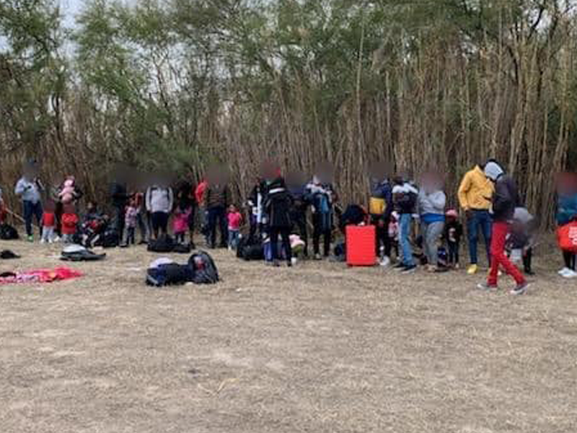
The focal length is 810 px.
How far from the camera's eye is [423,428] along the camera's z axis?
16.7 feet

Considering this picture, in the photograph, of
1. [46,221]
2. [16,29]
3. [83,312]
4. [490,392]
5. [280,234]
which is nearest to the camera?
[490,392]

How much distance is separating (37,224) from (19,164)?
100 inches

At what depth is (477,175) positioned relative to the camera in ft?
39.6

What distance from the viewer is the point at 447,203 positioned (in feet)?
47.1

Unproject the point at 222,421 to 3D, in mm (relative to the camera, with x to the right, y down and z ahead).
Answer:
(-424, 1315, 5195)

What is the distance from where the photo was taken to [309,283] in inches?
434

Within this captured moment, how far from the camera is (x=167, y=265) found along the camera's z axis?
35.8ft

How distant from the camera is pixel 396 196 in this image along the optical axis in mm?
12430

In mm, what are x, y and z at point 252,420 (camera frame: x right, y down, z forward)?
(-235, 1314, 5211)

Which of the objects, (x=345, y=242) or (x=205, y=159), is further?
(x=205, y=159)

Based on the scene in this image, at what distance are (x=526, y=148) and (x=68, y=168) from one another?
462 inches

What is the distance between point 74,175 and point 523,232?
12.4 metres

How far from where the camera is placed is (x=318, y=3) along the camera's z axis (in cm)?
1784

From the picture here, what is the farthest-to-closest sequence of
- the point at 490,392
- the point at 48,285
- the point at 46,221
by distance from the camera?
the point at 46,221
the point at 48,285
the point at 490,392

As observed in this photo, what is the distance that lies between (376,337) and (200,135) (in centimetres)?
1177

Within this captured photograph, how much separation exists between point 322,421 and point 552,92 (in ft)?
34.0

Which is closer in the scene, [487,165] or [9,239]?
[487,165]

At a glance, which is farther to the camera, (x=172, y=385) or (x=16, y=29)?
(x=16, y=29)

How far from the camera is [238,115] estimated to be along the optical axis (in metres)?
17.6

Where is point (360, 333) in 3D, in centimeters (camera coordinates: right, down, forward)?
(70, 113, 783)

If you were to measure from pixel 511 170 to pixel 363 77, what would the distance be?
3921mm

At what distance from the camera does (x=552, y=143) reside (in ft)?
46.4
